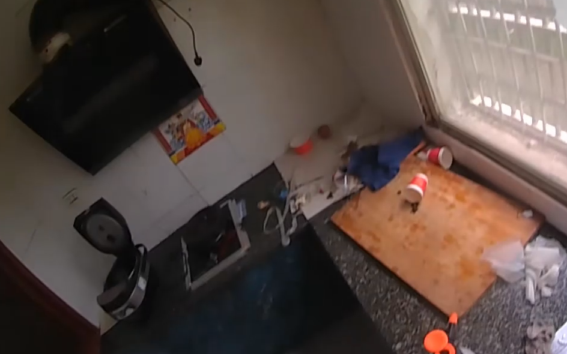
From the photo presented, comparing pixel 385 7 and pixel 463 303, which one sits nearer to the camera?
pixel 463 303

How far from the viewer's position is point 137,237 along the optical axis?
6.019 feet

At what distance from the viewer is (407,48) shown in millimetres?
1123

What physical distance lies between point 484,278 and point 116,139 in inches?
65.14

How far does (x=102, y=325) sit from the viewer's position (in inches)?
63.34

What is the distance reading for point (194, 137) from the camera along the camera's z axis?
173.1cm

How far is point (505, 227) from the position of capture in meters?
0.913

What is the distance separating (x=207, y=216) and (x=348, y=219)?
32.08 inches

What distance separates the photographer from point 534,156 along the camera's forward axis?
3.104ft

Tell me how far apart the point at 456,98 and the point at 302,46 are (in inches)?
31.33

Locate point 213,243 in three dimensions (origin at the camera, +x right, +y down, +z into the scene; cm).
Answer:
(-32.7, 29.9, 164.0)

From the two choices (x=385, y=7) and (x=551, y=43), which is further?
(x=385, y=7)

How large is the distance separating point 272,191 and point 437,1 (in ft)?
3.454

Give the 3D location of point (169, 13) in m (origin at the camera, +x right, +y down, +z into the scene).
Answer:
(-0.516, -0.662, 1.403)

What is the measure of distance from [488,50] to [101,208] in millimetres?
1752

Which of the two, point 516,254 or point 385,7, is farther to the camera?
point 385,7

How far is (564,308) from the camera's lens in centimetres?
66.5

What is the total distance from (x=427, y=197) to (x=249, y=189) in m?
0.944

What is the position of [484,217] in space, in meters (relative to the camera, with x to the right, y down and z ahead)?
(0.597, 0.131, 0.989)

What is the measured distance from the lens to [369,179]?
138.0cm

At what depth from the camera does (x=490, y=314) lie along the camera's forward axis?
0.789 m
